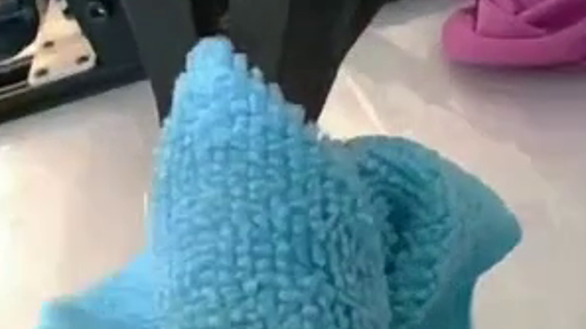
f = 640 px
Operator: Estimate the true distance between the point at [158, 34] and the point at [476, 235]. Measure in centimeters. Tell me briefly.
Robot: Best guess: 5.9 cm.
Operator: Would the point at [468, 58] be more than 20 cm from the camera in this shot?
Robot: Yes
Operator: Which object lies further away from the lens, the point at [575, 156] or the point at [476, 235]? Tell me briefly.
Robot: The point at [575, 156].
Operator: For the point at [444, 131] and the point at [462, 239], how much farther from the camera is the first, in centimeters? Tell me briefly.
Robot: Around 21.6 cm, I think.
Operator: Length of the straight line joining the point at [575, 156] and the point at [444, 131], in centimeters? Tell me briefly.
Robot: roughly 5.9 cm
